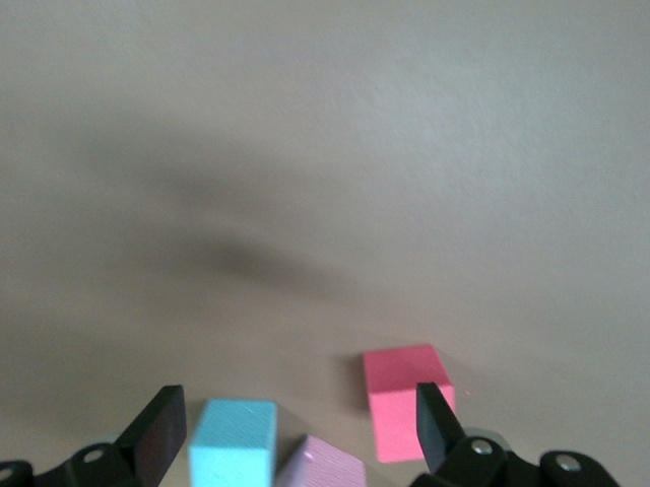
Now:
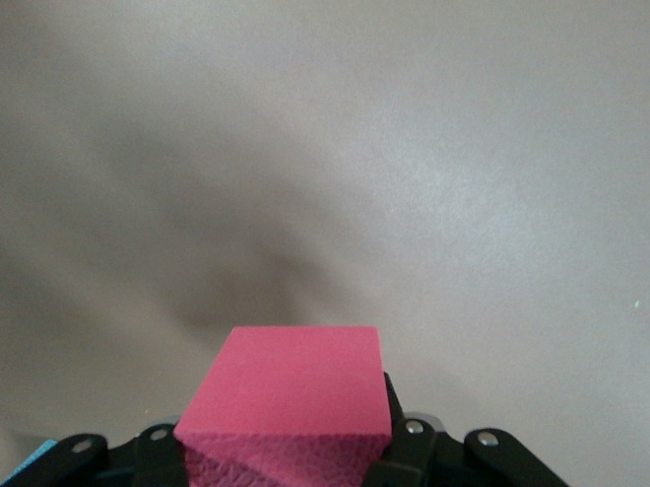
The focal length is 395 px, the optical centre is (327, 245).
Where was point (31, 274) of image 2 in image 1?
[158, 271]
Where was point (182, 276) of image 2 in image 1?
[282, 231]
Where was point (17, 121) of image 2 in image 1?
[106, 147]
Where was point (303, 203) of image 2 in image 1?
[365, 135]
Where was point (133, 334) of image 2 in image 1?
[256, 293]
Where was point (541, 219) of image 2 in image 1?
[572, 81]
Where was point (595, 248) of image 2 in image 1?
[625, 90]
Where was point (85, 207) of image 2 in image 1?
[184, 200]
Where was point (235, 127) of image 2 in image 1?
[289, 89]
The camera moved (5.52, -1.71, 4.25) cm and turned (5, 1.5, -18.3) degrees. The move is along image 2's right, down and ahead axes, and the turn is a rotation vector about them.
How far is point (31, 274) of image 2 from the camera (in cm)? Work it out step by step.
In image 1: (158, 271)
Lens distortion: small
Without the rotation = (158, 271) rotated by (-5, -1.5, 18.3) degrees = (140, 249)
Shift in x = 140 - 31 = 109 px
Pixels from centre = 140 - 327 = -187 px
Depth = (focal length * move right - pixels from centre * move ahead) / shift = (395 * 5.52 - (-187) * 4.25) / 109 = (2180.4 - (-794.75)) / 109 = 2975.15 / 109 = 27.3 cm
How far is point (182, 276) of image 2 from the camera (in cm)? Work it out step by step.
In image 1: (282, 231)
Lens distortion: small
Without the rotation = (282, 231) rotated by (-5, -1.5, 18.3) degrees = (273, 250)
Shift in x = 273 - 182 = 91 px
Pixels from centre = 273 - 327 = -54 px
Depth = (focal length * move right - pixels from centre * move ahead) / shift = (395 * 5.52 - (-54) * 4.25) / 91 = (2180.4 - (-229.5)) / 91 = 2409.9 / 91 = 26.5 cm
